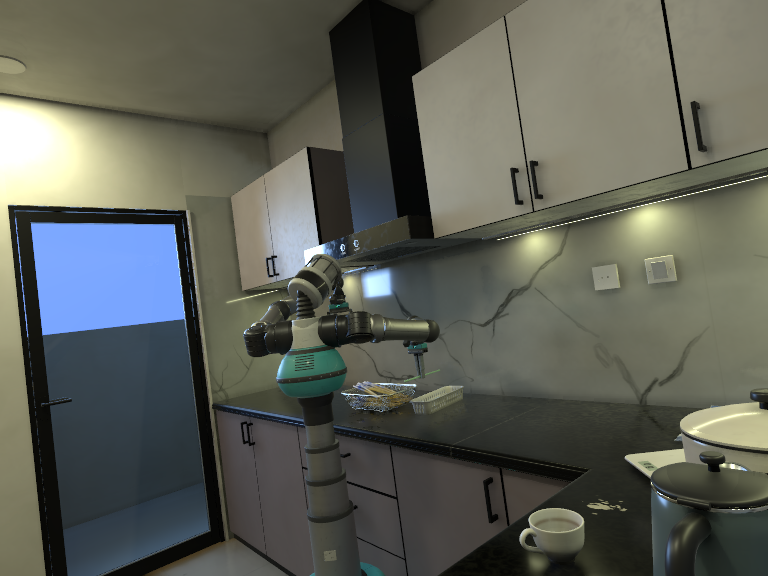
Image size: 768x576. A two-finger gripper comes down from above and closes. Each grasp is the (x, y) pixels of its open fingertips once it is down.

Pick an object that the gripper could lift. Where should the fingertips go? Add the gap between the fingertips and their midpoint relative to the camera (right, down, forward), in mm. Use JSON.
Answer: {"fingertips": [[530, 539], [581, 553]], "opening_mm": 87, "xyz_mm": [278, 419, 768]}

